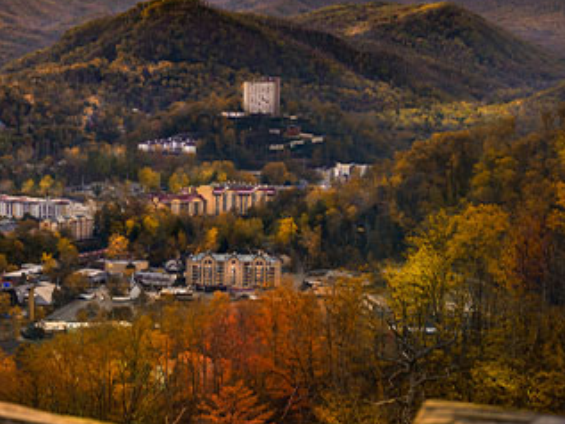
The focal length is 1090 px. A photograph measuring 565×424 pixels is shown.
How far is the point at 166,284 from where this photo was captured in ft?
216

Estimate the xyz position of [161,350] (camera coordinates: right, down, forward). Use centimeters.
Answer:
(-465, 532, 4186)

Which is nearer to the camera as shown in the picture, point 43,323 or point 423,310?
point 423,310

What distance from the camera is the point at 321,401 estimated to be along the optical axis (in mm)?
38409

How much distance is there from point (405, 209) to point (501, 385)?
37604mm

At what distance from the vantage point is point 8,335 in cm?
4875

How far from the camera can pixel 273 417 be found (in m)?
38.5

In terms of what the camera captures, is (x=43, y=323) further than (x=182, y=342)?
Yes

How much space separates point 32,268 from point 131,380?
36287 mm

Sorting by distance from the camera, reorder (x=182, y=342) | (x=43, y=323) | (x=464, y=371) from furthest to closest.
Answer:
(x=43, y=323), (x=182, y=342), (x=464, y=371)

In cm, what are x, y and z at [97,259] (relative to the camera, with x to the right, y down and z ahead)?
(-1298, 327, 7609)

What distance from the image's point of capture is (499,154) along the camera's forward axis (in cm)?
6357

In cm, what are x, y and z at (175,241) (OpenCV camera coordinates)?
(-769, 211, 7879)

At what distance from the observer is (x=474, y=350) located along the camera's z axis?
35.9 meters

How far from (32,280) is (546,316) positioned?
36.2 metres

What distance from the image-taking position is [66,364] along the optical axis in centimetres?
3590

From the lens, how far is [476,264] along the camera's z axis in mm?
48295

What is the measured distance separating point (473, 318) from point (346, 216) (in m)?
33.2

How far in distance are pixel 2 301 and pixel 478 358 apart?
26668 millimetres

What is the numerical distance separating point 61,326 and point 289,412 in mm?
13914

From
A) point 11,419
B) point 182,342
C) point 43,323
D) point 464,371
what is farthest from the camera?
point 43,323

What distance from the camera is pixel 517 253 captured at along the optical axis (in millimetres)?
47088
